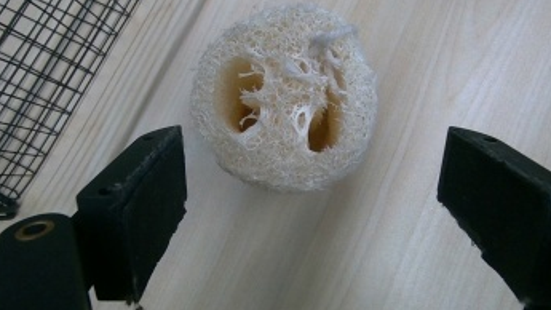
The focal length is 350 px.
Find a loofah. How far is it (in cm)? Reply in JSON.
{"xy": [285, 96], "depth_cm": 11.1}
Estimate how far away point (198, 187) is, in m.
0.185
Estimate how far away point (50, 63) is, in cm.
20.3
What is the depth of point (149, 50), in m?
0.200
